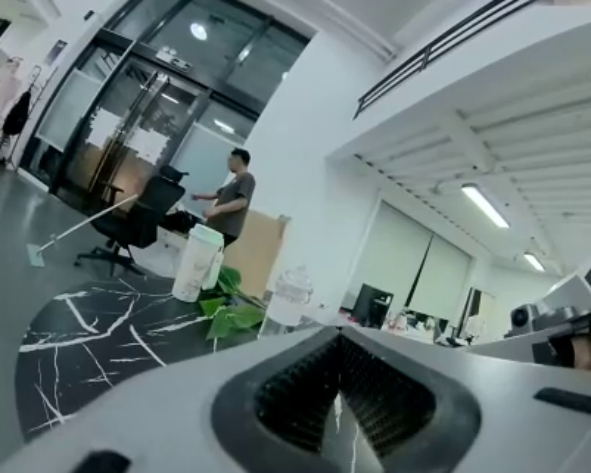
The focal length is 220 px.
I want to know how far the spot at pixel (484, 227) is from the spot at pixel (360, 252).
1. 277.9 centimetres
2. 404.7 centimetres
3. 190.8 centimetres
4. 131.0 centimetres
1. 277.9 centimetres
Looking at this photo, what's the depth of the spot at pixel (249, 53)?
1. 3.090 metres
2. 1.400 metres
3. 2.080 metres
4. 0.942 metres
1. 3.090 metres
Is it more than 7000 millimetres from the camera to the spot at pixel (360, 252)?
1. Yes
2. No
2. No
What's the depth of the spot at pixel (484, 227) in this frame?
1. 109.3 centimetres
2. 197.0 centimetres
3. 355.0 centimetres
3. 355.0 centimetres
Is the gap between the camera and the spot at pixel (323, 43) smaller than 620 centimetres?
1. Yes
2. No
1. Yes
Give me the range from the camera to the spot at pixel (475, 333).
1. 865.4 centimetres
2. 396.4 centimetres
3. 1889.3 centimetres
2. 396.4 centimetres
